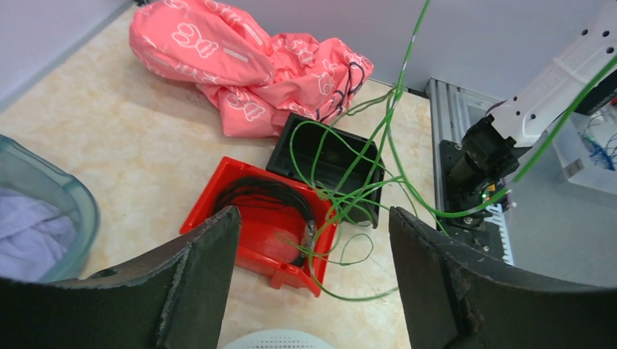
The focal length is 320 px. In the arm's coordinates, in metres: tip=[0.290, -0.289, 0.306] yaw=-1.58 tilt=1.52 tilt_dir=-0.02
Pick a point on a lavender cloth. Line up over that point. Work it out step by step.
Lavender cloth: pixel (37, 230)
Going straight down, the gripper lands at: (275, 334)
Error right in the picture ≈ -0.277 m
Error up in the picture ≈ 0.084 m
Picture right, in the arm's axes = (cos(yaw), sin(yaw)) = (cos(-1.58), sin(-1.58)) = (-0.009, -1.000)
Picture up, in the arm's axes = (-sin(yaw), cos(yaw)) = (1.000, -0.009)
Move = error right × picture right + error up × picture up = -0.277 × (-0.009, -1.000) + 0.084 × (1.000, -0.009) = (0.086, 0.276) m
New position = tip + move = (0.290, -0.289) + (0.086, 0.276) = (0.376, -0.013) m
Distance to move = √(0.086² + 0.276²) = 0.289 m
Lined up to begin with (within 0.02 m)? 0.289 ≥ 0.02, so no
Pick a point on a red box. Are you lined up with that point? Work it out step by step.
Red box: pixel (255, 236)
Going straight down, the gripper lands at: (275, 334)
Error right in the picture ≈ -0.037 m
Error up in the picture ≈ 0.122 m
Picture right, in the arm's axes = (cos(yaw), sin(yaw)) = (cos(-1.58), sin(-1.58)) = (-0.009, -1.000)
Picture up, in the arm's axes = (-sin(yaw), cos(yaw)) = (1.000, -0.009)
Move = error right × picture right + error up × picture up = -0.037 × (-0.009, -1.000) + 0.122 × (1.000, -0.009) = (0.122, 0.036) m
New position = tip + move = (0.290, -0.289) + (0.122, 0.036) = (0.412, -0.253) m
Distance to move = √(0.122² + 0.036²) = 0.127 m
Lined up (within 0.02 m)? 0.127 ≥ 0.02, so no
